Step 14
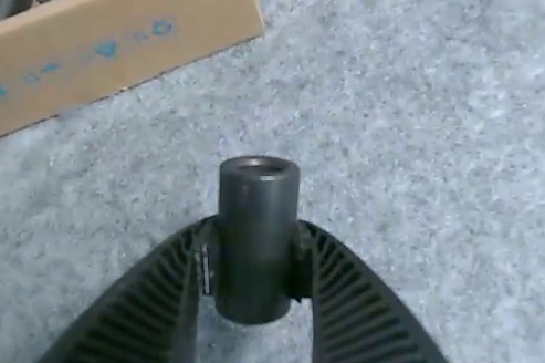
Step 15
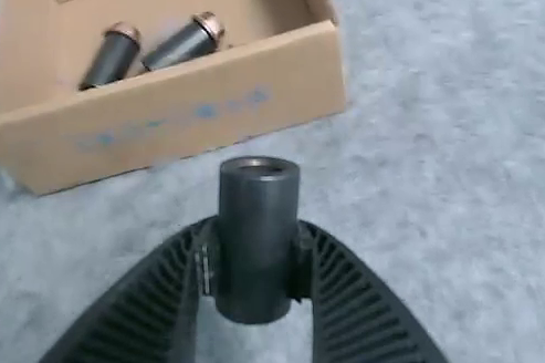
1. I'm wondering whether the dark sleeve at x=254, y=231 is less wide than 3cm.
Yes.
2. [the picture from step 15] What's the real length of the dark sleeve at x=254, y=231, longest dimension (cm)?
3.8cm.
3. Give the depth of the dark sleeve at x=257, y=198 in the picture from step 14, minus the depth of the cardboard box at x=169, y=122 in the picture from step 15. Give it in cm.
-9.0cm.
